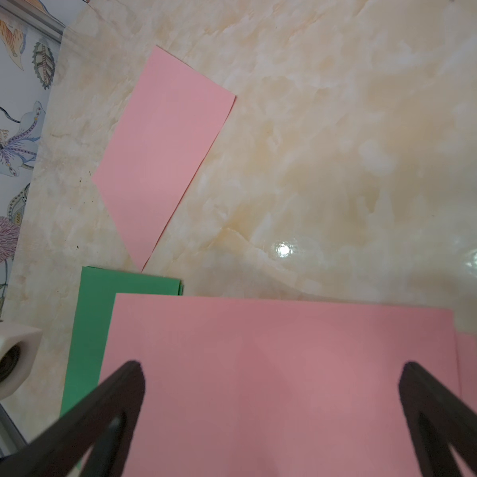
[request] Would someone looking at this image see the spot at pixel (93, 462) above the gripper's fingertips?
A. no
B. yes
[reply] A. no
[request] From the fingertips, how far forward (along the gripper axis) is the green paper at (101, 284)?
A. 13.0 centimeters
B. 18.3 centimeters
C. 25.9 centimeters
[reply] B. 18.3 centimeters
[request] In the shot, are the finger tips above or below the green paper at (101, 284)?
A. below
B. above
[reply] A. below
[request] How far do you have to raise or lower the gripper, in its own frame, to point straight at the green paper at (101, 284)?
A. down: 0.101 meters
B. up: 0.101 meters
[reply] A. down: 0.101 meters
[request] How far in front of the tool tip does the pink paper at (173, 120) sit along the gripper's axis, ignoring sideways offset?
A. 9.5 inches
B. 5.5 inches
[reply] A. 9.5 inches
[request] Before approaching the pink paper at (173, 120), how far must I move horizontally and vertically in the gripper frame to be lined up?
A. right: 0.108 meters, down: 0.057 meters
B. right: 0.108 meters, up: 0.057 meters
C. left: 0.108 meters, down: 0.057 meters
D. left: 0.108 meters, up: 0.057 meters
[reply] D. left: 0.108 meters, up: 0.057 meters
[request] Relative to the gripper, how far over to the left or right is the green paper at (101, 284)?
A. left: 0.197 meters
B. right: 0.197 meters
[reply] A. left: 0.197 meters
